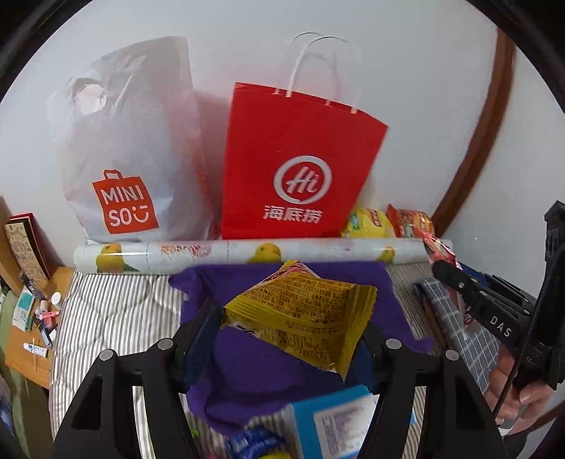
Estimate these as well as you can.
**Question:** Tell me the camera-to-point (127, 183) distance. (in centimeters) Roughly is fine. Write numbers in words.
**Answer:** twenty-two centimetres

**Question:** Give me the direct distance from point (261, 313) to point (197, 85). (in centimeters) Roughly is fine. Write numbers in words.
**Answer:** thirty-six centimetres

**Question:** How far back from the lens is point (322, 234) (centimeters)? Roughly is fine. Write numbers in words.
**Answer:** forty centimetres

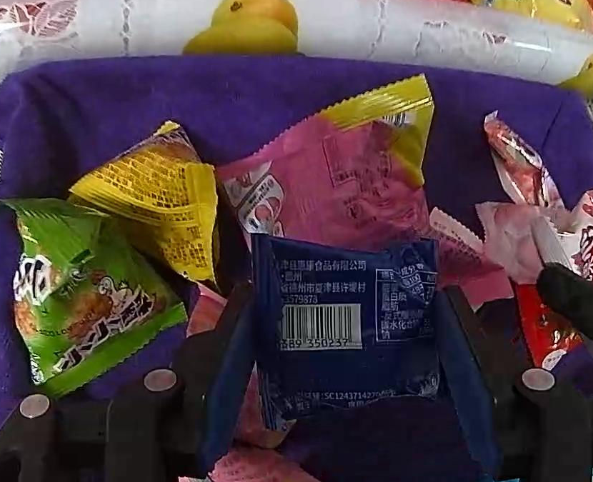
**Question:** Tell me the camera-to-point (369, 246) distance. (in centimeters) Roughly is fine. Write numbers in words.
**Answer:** fifteen centimetres

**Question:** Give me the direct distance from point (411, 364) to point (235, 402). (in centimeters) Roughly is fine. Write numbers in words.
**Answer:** five centimetres

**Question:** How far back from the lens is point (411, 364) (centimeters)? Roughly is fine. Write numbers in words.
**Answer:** twelve centimetres

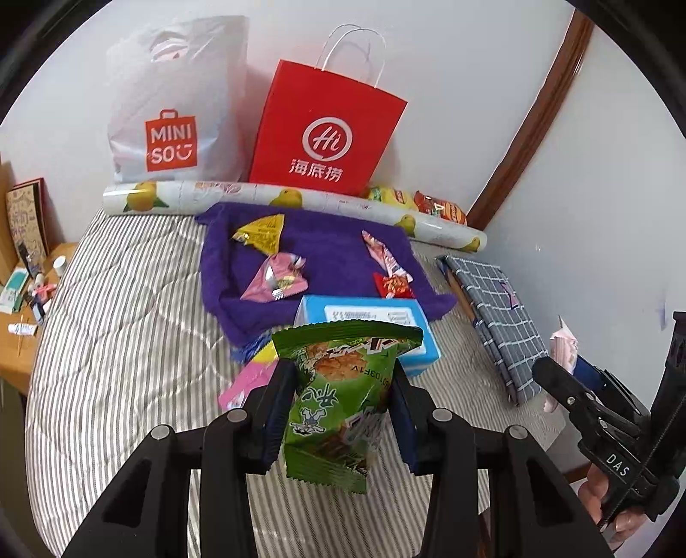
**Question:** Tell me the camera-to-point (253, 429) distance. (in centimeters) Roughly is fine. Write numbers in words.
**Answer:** seven centimetres

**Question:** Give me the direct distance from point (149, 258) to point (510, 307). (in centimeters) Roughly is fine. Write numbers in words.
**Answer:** seventy centimetres

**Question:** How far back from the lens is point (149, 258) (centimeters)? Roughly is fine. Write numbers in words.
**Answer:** thirty centimetres

